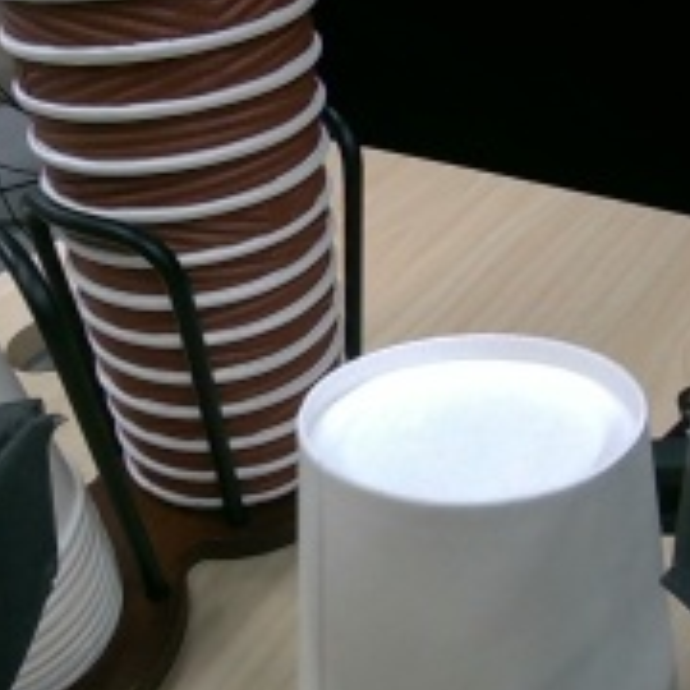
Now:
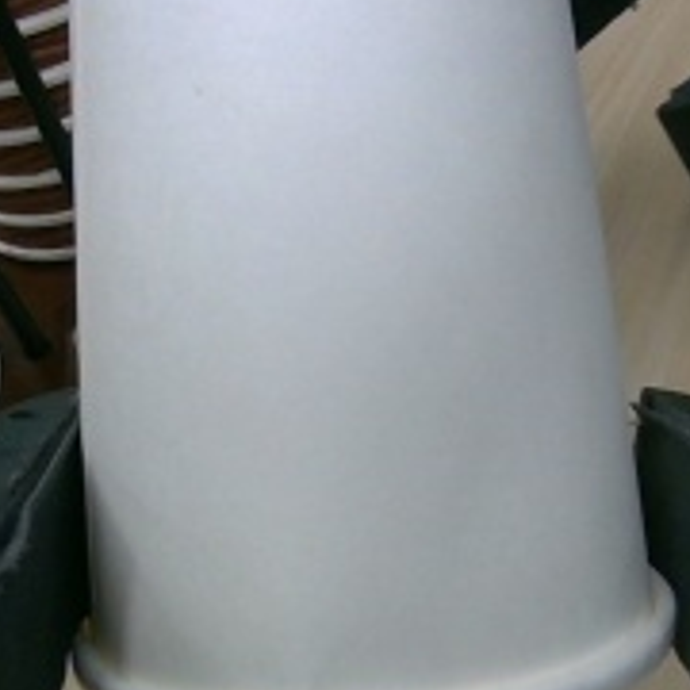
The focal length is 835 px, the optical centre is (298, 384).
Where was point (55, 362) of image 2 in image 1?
[171, 605]
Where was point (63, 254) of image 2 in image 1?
[199, 504]
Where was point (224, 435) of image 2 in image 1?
out of view
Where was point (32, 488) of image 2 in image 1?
on the gripper
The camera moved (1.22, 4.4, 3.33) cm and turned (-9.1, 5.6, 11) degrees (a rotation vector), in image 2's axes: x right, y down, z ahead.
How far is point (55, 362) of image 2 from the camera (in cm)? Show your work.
Match in image 1: (171, 605)
Lens distortion: small
Without the rotation = (171, 605) rotated by (9.1, -5.6, -11) degrees = (123, 498)
Parallax in y = 498 - 362 = 136 px
Pixels from centre = 498 - 384 = 114 px
Depth = (focal length · move down - pixels from centre · move ahead) / parallax = (835 · 4.4 - 114 · 3.33) / 136 = (3674 - 379.62) / 136 = 3294.38 / 136 = 24.2 cm
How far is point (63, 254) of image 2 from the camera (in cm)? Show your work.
Match in image 1: (199, 504)
Lens distortion: small
Without the rotation = (199, 504) rotated by (9.1, -5.6, -11) degrees = (129, 397)
Parallax in y = 397 - 254 = 143 px
Pixels from centre = 397 - 384 = 13 px
Depth = (focal length · move down - pixels from centre · move ahead) / parallax = (835 · 4.4 - 13 · 3.33) / 143 = (3674 - 43.29) / 143 = 3630.71 / 143 = 25.4 cm
